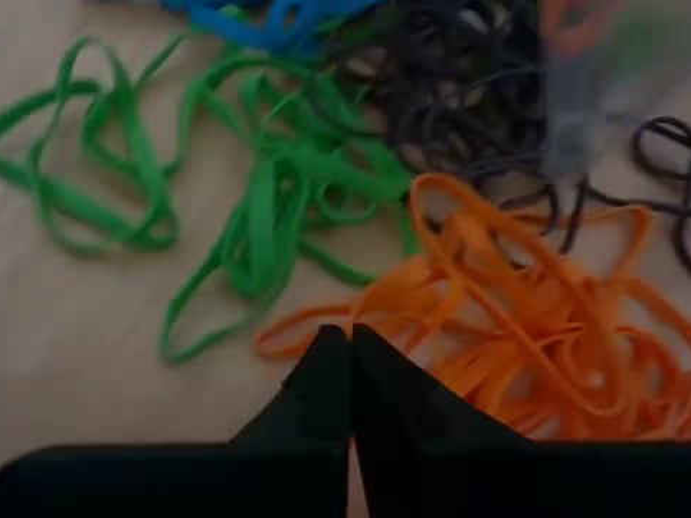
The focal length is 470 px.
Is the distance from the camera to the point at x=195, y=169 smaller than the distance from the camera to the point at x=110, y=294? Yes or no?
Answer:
no
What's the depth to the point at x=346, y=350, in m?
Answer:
0.090
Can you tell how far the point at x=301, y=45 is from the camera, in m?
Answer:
0.162
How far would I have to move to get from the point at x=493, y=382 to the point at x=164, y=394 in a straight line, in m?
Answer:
0.090
